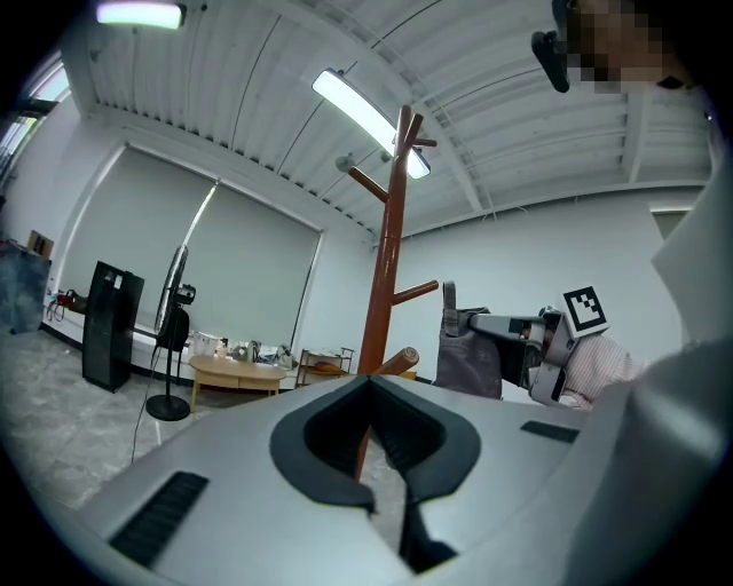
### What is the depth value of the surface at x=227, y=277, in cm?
185.2

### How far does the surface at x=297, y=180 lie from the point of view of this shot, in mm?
2126

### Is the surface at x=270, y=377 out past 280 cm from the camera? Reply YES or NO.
NO

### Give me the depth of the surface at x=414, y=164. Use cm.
128.2

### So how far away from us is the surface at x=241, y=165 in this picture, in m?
1.698

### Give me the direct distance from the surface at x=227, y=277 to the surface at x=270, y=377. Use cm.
136.9

